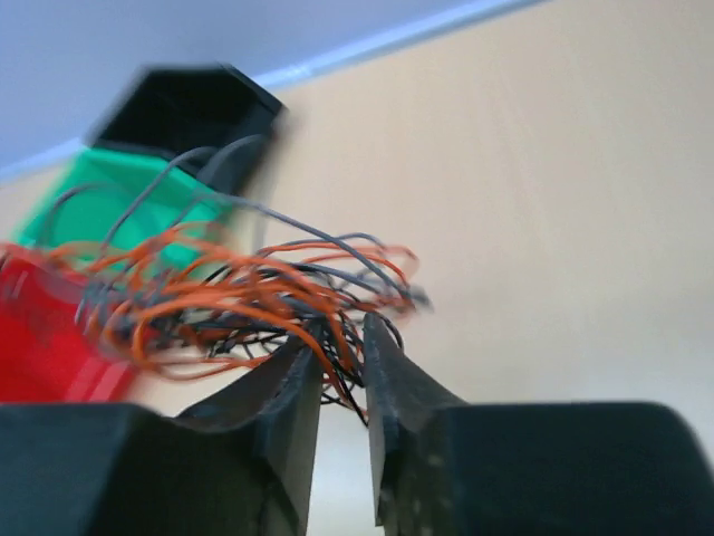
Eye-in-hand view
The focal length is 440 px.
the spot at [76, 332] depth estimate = 17.3 inches.
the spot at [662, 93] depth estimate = 13.3 inches.
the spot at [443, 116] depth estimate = 16.0 inches.
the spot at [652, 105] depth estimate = 13.2 inches.
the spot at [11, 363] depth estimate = 17.4 inches.
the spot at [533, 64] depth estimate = 15.7 inches.
